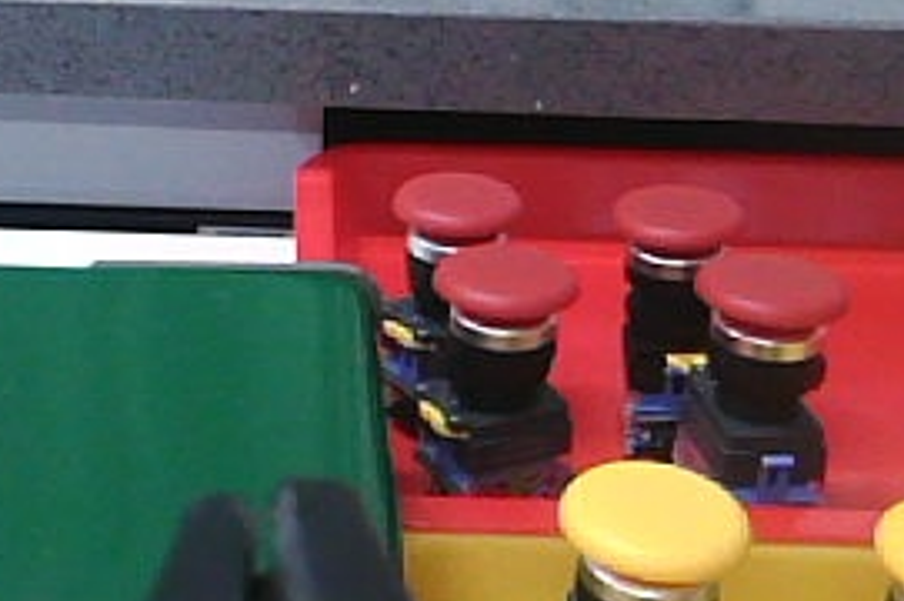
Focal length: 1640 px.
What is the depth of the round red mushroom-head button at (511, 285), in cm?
42.2
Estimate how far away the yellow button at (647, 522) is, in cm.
32.8
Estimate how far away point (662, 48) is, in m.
0.592
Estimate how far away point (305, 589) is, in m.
0.096
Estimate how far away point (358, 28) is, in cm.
59.4
